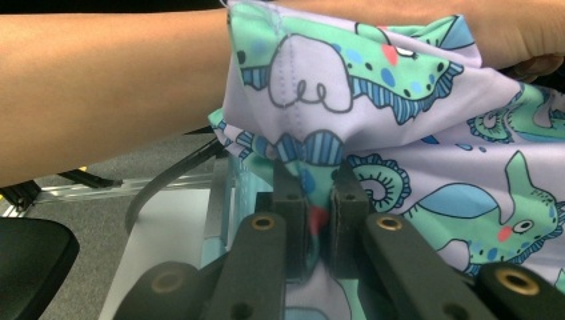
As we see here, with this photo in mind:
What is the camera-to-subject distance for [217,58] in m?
0.159

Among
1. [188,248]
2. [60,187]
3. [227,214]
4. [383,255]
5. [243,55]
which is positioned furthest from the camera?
[60,187]

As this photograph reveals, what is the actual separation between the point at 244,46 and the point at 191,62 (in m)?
0.086

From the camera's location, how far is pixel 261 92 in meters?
0.086

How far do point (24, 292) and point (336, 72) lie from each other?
249 mm

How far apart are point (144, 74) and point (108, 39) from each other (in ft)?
0.077

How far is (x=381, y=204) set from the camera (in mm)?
118

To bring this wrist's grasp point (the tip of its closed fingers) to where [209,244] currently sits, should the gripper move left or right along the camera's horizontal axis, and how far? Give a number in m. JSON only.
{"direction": "left", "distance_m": 0.050}

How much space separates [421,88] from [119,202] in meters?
1.342

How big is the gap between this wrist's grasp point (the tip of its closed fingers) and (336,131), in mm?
31

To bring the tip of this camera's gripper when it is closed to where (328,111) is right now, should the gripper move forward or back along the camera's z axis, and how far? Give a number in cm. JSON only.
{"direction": "back", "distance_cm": 2.6}

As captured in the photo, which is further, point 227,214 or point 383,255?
point 227,214

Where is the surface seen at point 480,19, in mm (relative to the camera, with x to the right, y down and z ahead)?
(98, -69, 142)

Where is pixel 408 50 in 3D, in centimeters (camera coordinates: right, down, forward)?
(4.4, -3.8, 10.0)

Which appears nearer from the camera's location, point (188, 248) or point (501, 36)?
point (501, 36)

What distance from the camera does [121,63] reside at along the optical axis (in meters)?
0.148

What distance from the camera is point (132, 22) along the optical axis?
15.4cm

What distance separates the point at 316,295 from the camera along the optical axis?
0.276 feet

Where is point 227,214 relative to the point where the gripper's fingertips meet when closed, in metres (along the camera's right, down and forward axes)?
(-0.044, 0.029, 0.074)

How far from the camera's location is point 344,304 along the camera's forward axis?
0.286 feet

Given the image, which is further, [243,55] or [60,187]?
[60,187]

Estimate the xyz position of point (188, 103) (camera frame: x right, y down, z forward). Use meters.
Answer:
(-0.054, -0.032, 0.167)

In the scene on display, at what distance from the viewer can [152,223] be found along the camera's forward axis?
0.275 m

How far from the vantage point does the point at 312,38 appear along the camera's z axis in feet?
0.289

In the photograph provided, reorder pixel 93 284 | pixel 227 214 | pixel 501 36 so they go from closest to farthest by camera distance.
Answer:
pixel 501 36, pixel 227 214, pixel 93 284

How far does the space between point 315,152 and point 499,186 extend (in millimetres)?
94

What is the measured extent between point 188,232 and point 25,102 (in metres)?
0.164
